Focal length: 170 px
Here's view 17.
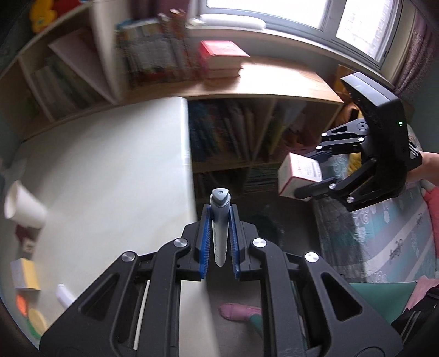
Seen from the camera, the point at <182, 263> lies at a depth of 6.8 cm.
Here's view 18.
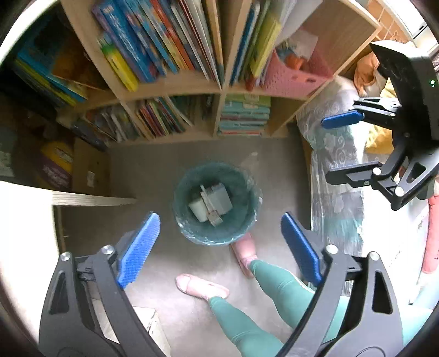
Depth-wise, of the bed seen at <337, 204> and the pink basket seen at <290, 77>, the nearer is the pink basket.
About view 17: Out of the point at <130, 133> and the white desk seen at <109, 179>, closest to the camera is the white desk seen at <109, 179>.
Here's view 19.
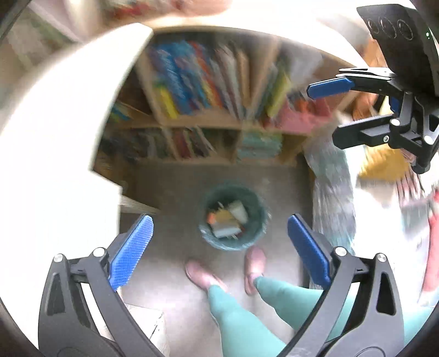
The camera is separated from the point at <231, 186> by 60.6 cm.
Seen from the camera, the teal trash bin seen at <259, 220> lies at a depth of 63.0 cm.
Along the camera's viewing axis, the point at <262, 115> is 55.5 cm out.
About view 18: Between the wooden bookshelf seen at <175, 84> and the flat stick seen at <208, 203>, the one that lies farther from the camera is the flat stick.
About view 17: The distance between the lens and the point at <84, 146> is 26.6 cm.
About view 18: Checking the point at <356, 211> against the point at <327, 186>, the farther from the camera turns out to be the point at <327, 186>.
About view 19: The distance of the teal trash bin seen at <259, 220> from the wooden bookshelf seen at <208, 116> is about 42.8 cm.
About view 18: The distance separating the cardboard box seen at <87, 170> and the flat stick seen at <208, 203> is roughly 49.2 cm.
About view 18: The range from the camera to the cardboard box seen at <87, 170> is 48.4 cm.
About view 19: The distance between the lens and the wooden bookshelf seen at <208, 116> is 56.1 cm.
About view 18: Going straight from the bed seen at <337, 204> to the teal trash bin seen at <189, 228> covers 49.4 cm.
